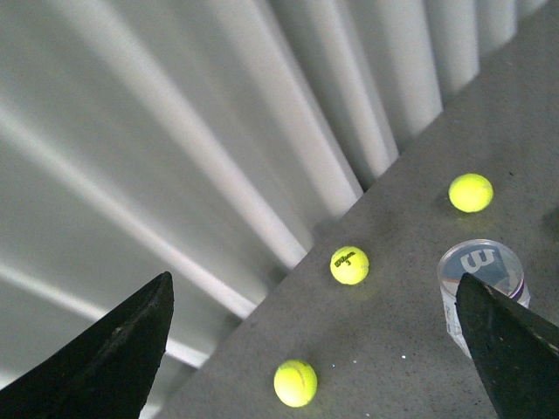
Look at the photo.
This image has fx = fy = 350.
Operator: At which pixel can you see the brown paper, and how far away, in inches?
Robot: No brown paper visible.
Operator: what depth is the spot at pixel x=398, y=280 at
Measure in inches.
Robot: Roughly 24.1 inches.
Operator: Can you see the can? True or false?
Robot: True.
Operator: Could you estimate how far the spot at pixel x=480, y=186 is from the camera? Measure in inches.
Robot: Roughly 22.5 inches.
